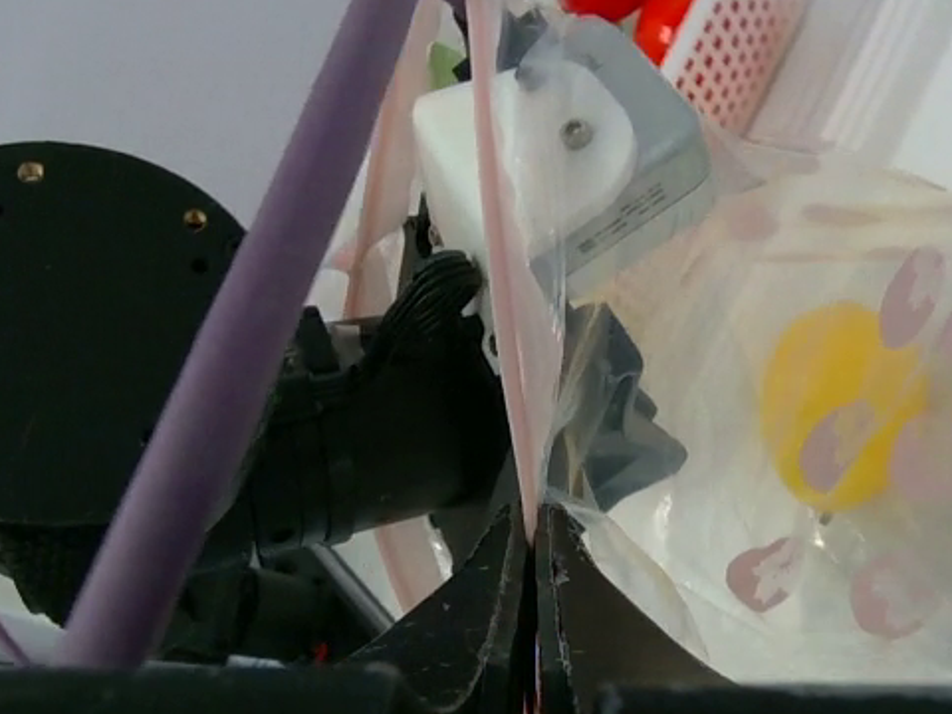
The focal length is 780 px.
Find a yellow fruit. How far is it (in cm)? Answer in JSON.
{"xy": [841, 395], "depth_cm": 36.0}
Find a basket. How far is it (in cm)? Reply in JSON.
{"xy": [722, 60], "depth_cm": 39.3}
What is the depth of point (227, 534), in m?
0.17
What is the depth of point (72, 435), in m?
0.14
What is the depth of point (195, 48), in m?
0.68
